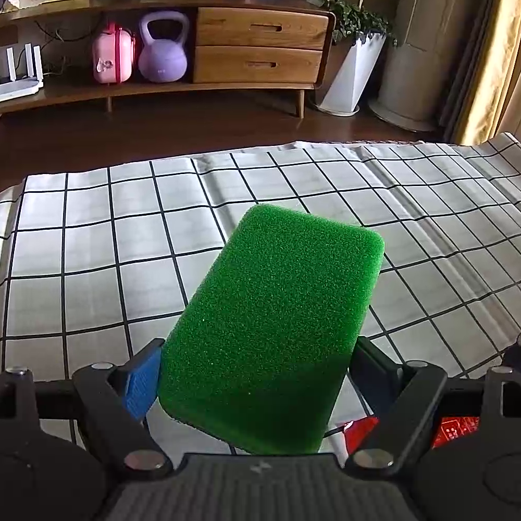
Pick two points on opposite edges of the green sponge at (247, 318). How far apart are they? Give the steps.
Real size ≈ 6.5 cm
Endpoints: (191, 298), (350, 355)
Size in pixels = sqrt((350 - 191)^2 + (355 - 298)^2) = 169 px
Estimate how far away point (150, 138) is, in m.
1.33
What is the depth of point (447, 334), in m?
0.24
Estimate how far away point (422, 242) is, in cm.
30.7
